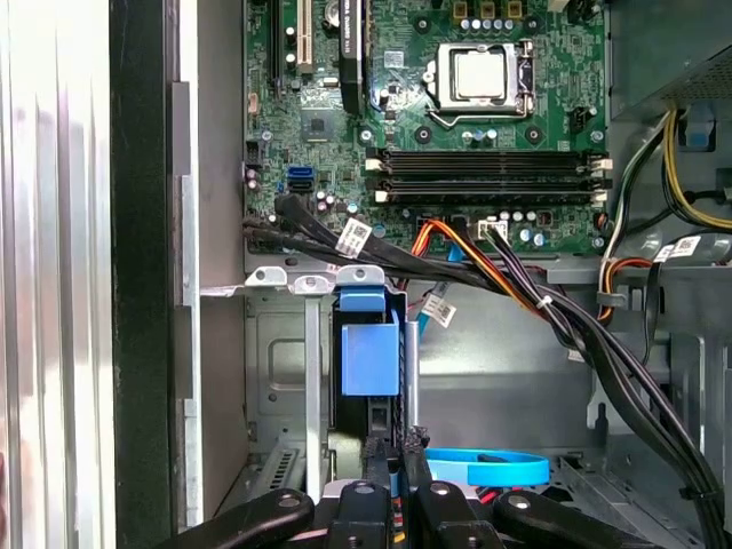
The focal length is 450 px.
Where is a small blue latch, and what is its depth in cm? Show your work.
Position in the image: (370, 345)
Edges: (370, 324), (370, 395)
Span in pixels = 395 - 324 = 71 px
Real span ≈ 2.6 cm
Distance from the camera = focal length * real span / span in pixels = 450 * 2.6 / 71 = 16.5 cm
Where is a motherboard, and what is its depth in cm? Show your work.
Position in the image: (400, 113)
Edges: (245, 126), (605, 126)
Span in pixels = 605 - 245 = 360 px
Real span ≈ 24.5 cm
Distance from the camera = focal length * real span / span in pixels = 450 * 24.5 / 360 = 30.6 cm
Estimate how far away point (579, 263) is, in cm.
31.6
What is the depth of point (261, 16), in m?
0.304
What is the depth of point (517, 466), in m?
0.163
